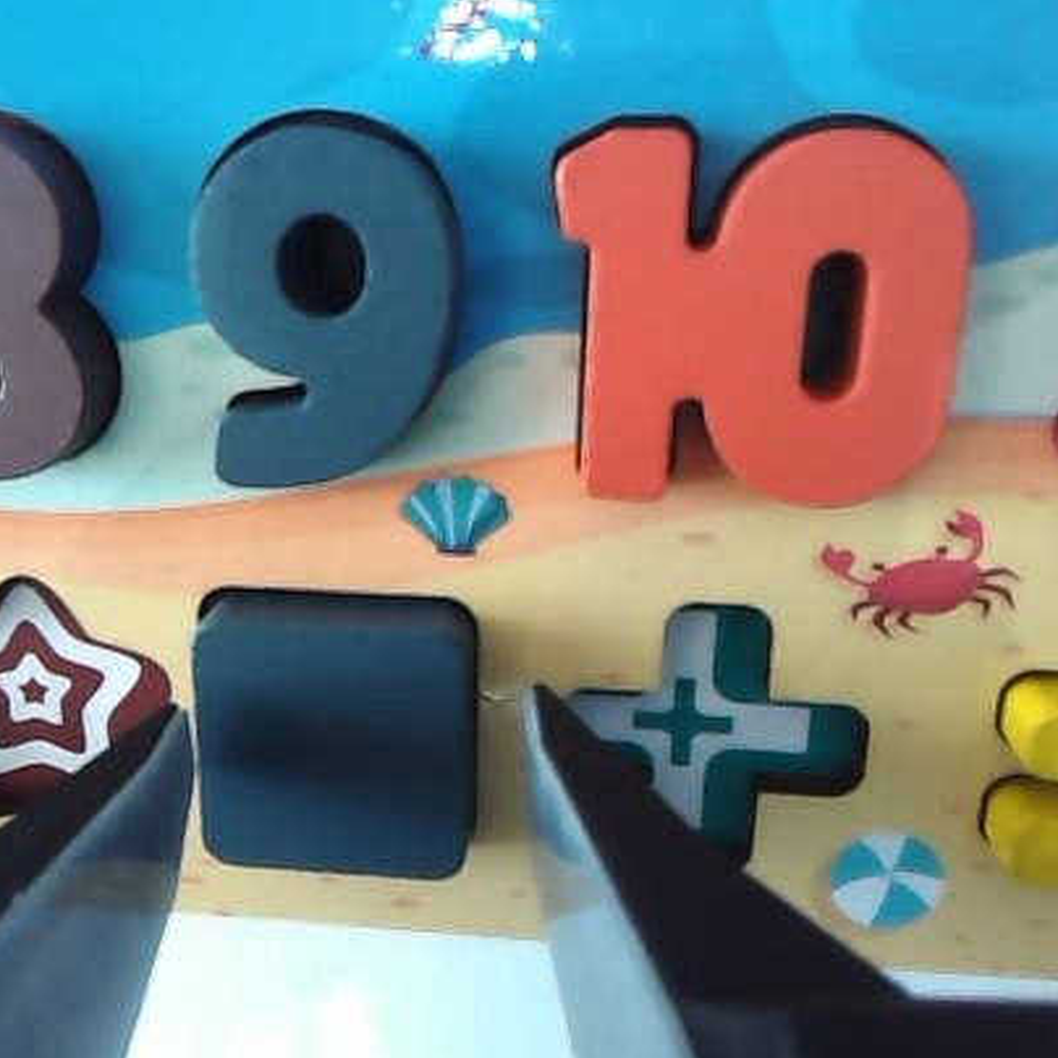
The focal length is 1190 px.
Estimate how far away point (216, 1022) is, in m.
0.17
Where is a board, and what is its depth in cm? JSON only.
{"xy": [357, 22], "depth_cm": 12.6}
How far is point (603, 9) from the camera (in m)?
0.12
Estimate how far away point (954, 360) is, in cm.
12.1
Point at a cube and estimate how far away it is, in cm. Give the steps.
Location: (336, 731)
Edges: (329, 873), (338, 593)
Apparent size = √((338 - 329)² + (873 - 593)²) = 280 px
Actual size ≈ 3.6 cm
Distance = focal length · actual size / apparent size = 1190 · 3.6 / 280 = 15.3 cm
